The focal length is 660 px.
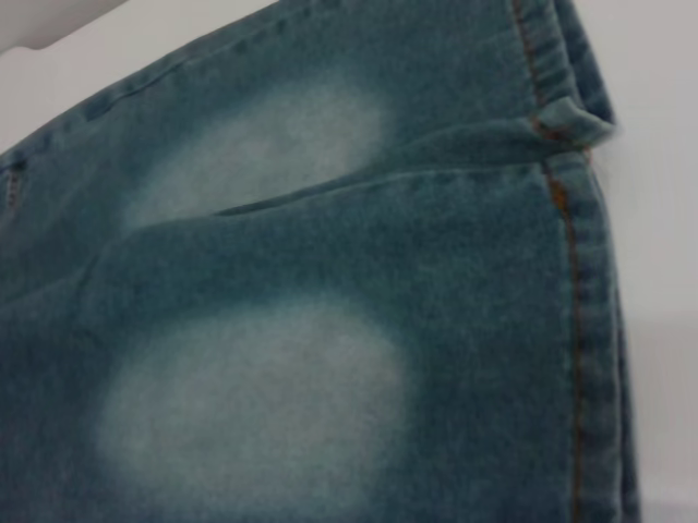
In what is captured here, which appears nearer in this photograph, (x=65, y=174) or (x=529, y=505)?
(x=529, y=505)

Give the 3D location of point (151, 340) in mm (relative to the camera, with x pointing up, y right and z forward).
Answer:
(-39, -105, 337)

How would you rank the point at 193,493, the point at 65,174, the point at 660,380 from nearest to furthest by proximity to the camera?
the point at 660,380 → the point at 193,493 → the point at 65,174

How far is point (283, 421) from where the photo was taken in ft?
0.94

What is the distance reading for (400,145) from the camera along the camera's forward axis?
0.29 metres

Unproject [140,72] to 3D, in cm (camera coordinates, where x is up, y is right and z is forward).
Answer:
(12.5, -14.1, 43.4)

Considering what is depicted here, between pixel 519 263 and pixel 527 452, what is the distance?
0.07 m

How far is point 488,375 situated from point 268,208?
0.13m

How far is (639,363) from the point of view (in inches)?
8.82

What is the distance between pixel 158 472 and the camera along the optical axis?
0.31 meters

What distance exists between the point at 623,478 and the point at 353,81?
221 mm

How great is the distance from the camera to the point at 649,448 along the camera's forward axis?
0.701 ft

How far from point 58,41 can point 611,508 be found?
0.51 m

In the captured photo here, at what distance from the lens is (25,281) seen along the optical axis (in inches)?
16.48

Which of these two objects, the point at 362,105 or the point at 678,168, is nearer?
the point at 678,168

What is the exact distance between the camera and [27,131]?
497 millimetres

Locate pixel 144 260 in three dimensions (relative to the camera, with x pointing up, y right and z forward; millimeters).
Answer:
(2, -107, 335)

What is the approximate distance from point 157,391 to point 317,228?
0.12m

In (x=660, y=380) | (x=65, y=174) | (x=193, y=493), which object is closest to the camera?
(x=660, y=380)

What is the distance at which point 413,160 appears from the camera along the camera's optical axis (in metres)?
0.28

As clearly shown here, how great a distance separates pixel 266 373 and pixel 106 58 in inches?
11.77

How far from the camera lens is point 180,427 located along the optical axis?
31.6cm
